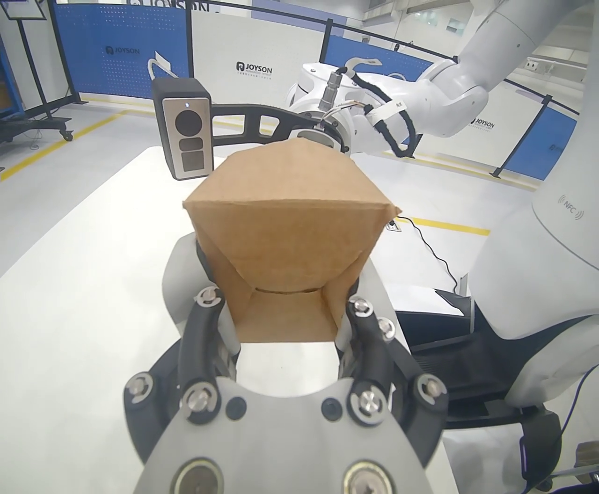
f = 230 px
1. depth of pixel (176, 24)
About 213.6 cm.
2. whats closer to the camera pixel (65, 100) or pixel (405, 260)
Pixel (405, 260).
3. From the carton @ (285, 234), how far is pixel (65, 100)?
About 402.4 cm.
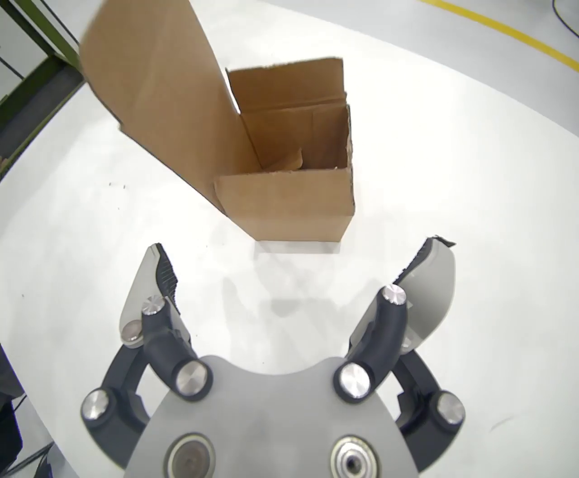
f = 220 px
4. depth of pixel (172, 218)
About 23.1 cm.
5. whats closer to the camera pixel (87, 290) or the carton @ (289, 181)
The carton @ (289, 181).
6. From the carton @ (289, 181), how far is pixel (87, 290)?
About 26.2 cm.
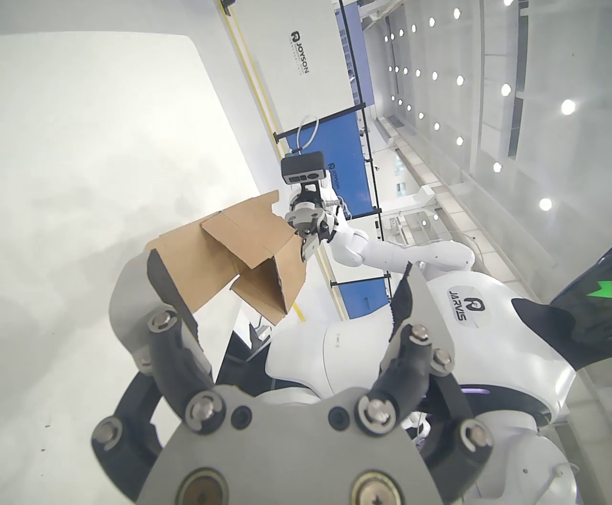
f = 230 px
7. depth of pixel (320, 146)
About 299.5 cm.
8. whats closer to the camera the carton @ (238, 253) or pixel (220, 171)
The carton @ (238, 253).
9. From pixel (265, 74), how far is the carton @ (238, 253)?
About 318.4 cm.
